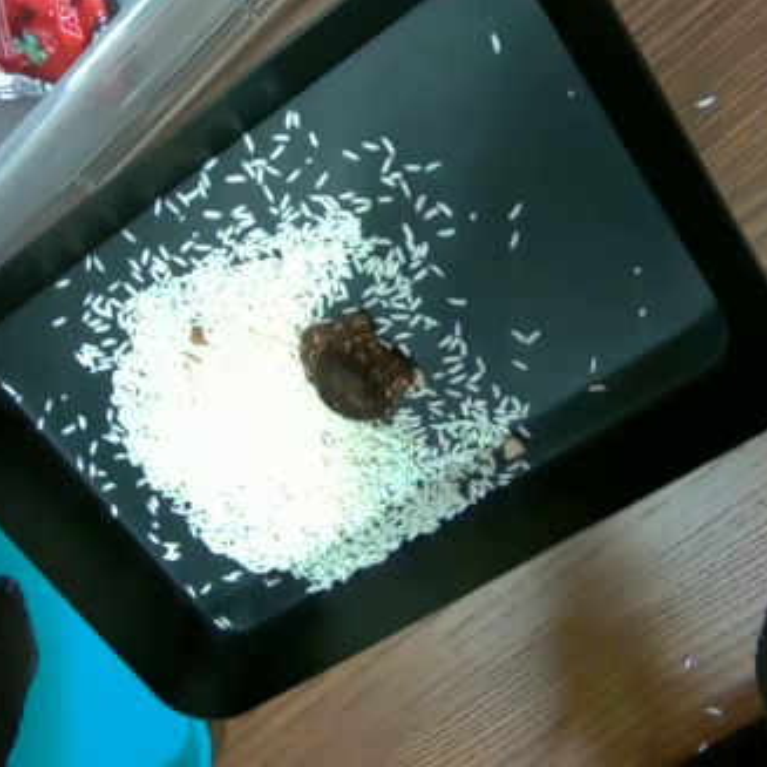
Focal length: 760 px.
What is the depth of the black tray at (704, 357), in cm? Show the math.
True span ≈ 19.7 cm
Edges: (201, 115), (468, 589)
Span in the image = √((468 - 201)² + (589 - 115)²) = 544 px
Distance from the camera = focal length × true span / span in the image = 760 × 19.7 / 544 = 27.5 cm
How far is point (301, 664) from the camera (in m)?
0.302
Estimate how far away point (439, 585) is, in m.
0.291
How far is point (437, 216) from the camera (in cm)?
27.2
